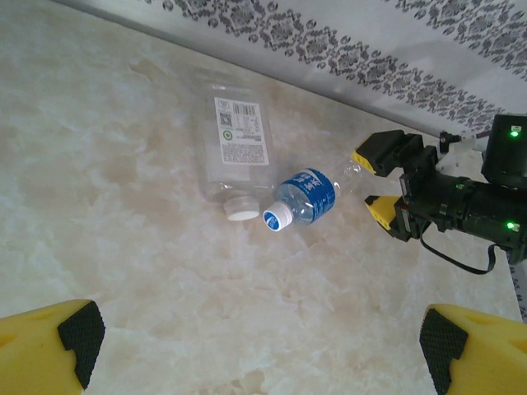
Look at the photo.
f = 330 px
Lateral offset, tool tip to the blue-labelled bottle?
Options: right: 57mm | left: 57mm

right: 57mm

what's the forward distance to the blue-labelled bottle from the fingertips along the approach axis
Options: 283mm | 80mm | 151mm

283mm

